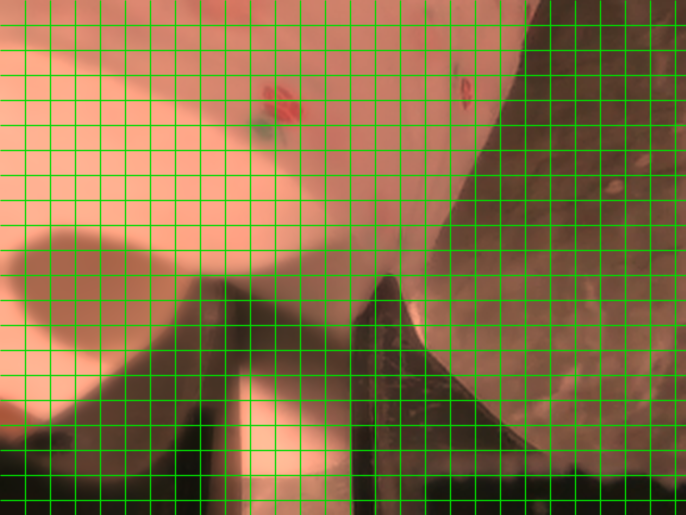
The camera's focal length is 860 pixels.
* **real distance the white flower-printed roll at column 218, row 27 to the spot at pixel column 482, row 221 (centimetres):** 16.1
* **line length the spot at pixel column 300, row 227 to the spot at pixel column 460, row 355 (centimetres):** 15.1
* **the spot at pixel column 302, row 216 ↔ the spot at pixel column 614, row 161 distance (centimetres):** 15.6
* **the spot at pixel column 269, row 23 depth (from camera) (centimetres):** 11.9
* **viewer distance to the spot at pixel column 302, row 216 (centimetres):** 11.6
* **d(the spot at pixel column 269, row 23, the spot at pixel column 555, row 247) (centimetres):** 15.3
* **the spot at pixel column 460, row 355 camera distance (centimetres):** 26.0
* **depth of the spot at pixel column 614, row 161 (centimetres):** 24.7
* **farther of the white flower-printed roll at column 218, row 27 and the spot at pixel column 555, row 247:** spot at pixel column 555, row 247
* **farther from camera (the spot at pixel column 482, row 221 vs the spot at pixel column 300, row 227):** spot at pixel column 482, row 221
